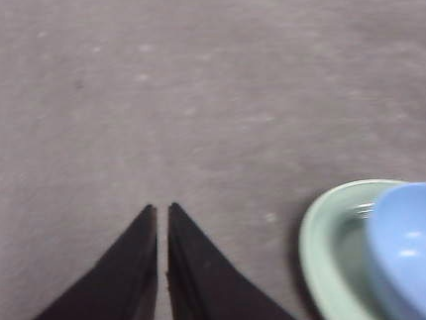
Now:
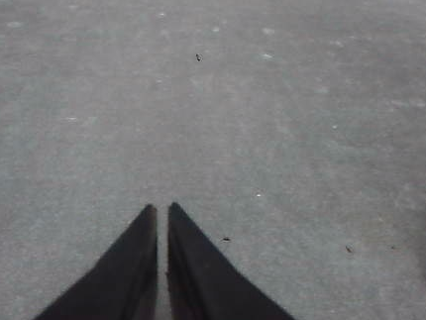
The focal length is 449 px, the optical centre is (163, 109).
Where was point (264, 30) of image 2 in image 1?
[141, 47]
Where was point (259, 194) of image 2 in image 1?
hidden
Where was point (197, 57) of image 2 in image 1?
[78, 85]
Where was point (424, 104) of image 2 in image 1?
[271, 118]
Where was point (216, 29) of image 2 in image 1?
[97, 48]
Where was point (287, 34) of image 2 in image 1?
[162, 50]
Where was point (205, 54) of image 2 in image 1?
[86, 81]
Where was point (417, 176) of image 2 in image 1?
[259, 192]
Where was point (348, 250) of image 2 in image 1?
hidden
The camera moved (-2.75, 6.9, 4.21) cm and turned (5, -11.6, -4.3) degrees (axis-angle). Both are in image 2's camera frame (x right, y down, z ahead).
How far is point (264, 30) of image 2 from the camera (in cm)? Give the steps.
In image 1: (141, 47)
Lens distortion: small
Corrected for the turn = (141, 47) rotated by (-5, 11.6, 4.3) degrees = (236, 88)
Shift in y = 88 − 30 = 58 px
Pixels from centre = 88 − 109 = -21 px
Depth = (focal length × move down − pixels from centre × move ahead) ÷ shift = (449 × 6.9 − (-21) × 4.21) ÷ 58 = (3098.1 − (-88.41)) ÷ 58 = 3186.51 ÷ 58 = 54.9 cm
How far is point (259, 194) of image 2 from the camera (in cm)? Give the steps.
In image 1: hidden, so can't triangulate
Depth ≈ 30.5 cm
